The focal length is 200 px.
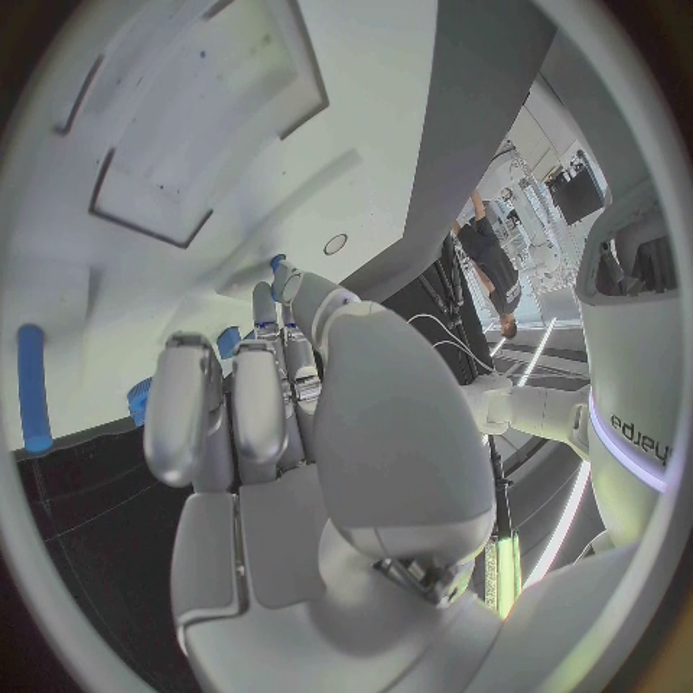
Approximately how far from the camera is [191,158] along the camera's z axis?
36 millimetres

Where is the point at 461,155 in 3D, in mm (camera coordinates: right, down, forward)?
(116, -145, 130)

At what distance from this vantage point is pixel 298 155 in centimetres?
7.1

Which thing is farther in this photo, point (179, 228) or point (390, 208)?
point (390, 208)

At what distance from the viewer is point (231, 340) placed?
6.36 inches

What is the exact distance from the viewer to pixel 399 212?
174 millimetres

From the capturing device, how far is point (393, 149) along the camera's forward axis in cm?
9.6

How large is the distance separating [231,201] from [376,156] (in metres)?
0.085

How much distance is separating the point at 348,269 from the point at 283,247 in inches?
4.70

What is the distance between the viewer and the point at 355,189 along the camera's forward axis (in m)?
0.115

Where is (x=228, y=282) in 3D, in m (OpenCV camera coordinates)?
(-0.076, -0.035, 0.119)

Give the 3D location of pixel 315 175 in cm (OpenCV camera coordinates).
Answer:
(-1.3, -7.1, 8.7)

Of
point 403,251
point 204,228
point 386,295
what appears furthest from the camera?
point 386,295

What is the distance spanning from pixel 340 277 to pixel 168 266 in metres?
0.190

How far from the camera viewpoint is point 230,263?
4.15 inches

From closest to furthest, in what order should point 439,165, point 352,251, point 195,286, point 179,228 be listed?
point 179,228, point 195,286, point 439,165, point 352,251

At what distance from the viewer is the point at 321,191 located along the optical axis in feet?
0.327

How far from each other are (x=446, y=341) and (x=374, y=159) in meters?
0.624

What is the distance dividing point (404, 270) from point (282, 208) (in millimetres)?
399

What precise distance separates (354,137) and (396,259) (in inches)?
10.02

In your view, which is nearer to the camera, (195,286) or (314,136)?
(314,136)

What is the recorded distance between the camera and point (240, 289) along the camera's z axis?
0.435 ft

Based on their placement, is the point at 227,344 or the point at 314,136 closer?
the point at 314,136
